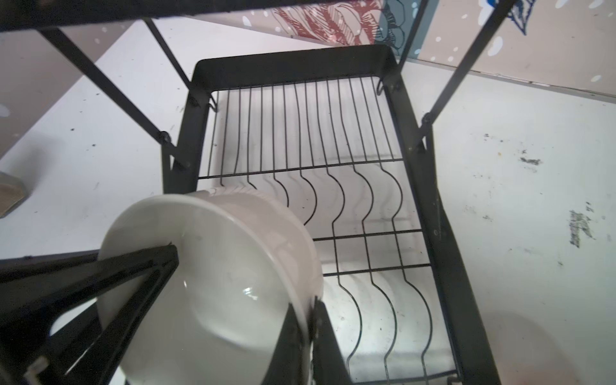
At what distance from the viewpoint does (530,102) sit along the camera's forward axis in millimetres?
345

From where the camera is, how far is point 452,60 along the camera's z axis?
0.402 meters

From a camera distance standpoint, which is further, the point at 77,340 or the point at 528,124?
the point at 528,124

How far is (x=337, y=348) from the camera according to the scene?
68 mm

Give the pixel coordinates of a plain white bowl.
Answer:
[213,266]

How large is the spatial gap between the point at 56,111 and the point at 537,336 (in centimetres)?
75.4

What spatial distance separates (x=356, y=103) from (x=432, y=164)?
17.0 cm

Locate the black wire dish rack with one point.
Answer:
[289, 70]

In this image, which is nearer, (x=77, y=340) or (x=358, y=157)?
(x=77, y=340)

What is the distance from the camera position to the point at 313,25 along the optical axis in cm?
43.7

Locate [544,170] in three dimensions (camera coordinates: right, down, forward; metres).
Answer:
(0.329, -0.024, 0.298)

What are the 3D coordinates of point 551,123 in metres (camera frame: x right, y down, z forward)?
(0.373, -0.094, 0.328)

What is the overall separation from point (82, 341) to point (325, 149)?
271 millimetres

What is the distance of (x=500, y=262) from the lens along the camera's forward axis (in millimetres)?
256

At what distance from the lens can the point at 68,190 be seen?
1.046 ft

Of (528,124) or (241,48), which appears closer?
(528,124)

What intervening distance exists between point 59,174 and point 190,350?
0.386 meters

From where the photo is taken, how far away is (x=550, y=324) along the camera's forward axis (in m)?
0.230

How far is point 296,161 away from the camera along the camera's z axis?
0.304 m
